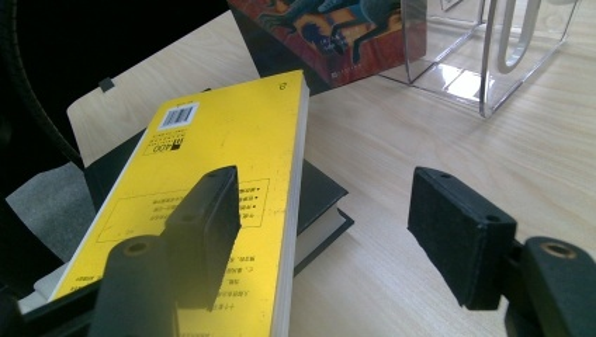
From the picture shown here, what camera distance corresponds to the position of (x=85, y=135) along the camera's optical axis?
0.408 meters

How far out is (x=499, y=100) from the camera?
25.3 centimetres

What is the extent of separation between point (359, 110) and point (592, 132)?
171 millimetres

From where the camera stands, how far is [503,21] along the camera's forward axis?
0.598ft

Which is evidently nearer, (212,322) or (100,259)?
(212,322)

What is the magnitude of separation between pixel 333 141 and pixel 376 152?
41 millimetres

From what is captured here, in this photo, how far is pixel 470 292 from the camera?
2.85 inches

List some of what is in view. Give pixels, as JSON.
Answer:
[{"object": "yellow book", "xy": [218, 160]}]

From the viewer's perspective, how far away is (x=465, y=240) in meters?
0.073

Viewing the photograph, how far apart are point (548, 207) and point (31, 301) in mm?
459

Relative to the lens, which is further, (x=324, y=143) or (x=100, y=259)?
(x=324, y=143)

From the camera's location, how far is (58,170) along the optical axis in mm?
1681

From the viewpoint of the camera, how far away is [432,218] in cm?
8.8

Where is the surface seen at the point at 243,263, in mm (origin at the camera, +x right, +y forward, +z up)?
(-27, 153, -47)

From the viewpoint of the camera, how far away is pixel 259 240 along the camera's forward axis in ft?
0.523

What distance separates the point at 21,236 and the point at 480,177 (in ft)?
1.854

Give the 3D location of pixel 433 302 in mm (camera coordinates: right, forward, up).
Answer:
(78, 172, -76)
